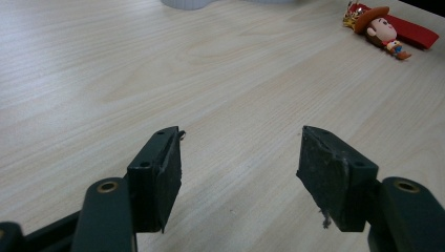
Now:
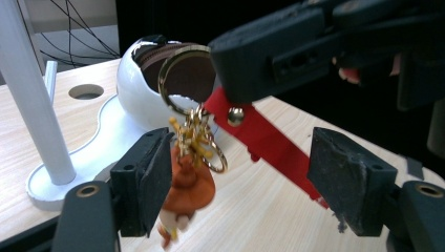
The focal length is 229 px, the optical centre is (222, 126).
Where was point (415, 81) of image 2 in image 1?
moved
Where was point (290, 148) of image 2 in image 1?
moved
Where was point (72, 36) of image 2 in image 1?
out of view
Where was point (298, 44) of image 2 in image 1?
moved
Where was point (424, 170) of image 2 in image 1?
out of view
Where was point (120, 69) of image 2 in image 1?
out of view
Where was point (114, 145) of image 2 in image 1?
out of view
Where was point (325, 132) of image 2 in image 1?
on the gripper
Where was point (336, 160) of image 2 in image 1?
on the gripper
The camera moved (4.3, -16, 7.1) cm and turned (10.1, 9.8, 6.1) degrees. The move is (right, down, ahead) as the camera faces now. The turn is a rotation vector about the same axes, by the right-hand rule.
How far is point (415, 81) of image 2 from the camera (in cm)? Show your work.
In image 1: it moved, so can't triangulate
Estimated depth ~ 8.7 cm
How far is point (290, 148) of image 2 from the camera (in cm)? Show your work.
In image 1: it moved, so can't triangulate
Estimated depth ~ 11.5 cm
